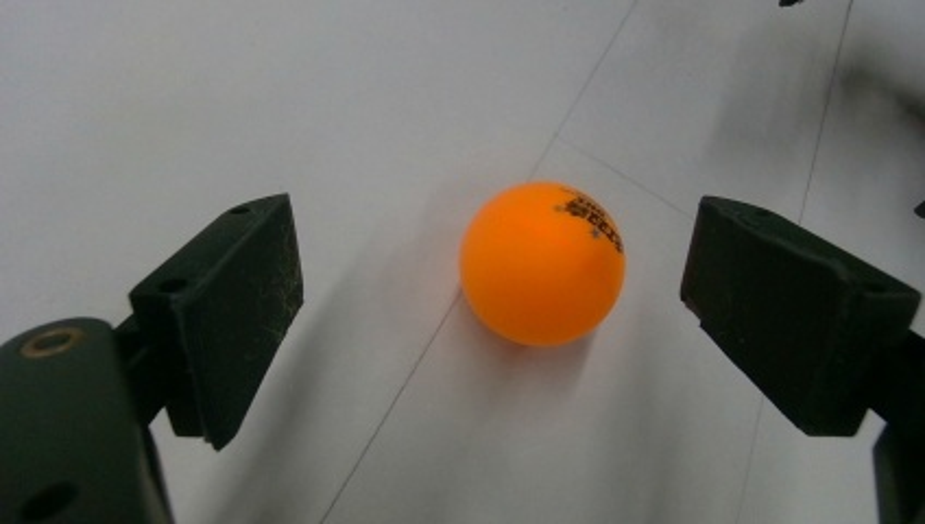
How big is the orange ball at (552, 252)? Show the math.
Physical size ≈ 3.7 cm
Edges: (483, 322), (599, 206)
Size in the image = sqrt((599 - 483)^2 + (322 - 206)^2) = 164 px
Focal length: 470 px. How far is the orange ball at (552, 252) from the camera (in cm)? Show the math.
Distance = focal length * physical size / size in the image = 470 * 3.7 / 164 = 10.6 cm
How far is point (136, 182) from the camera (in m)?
0.13
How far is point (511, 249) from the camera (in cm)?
10.1
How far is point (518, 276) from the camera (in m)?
0.10
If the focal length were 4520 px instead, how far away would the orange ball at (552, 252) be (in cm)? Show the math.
Distance = focal length * physical size / size in the image = 4520 * 3.7 / 164 = 102.0 cm
